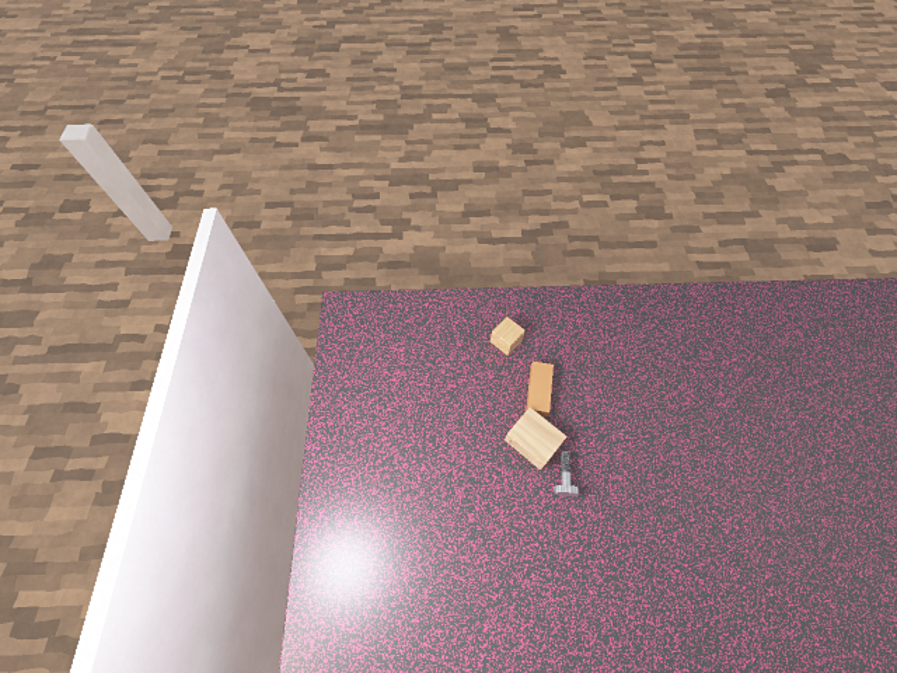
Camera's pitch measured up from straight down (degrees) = 28
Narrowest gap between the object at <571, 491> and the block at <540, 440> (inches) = 0.4
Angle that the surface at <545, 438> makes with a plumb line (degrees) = 90
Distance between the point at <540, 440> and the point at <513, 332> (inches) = 8.0
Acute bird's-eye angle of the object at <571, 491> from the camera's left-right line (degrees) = 84
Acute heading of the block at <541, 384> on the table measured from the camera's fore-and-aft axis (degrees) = 10
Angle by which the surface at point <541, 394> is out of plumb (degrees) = 90
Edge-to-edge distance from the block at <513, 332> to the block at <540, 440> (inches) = 4.6
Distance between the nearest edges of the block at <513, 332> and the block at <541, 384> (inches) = 1.8
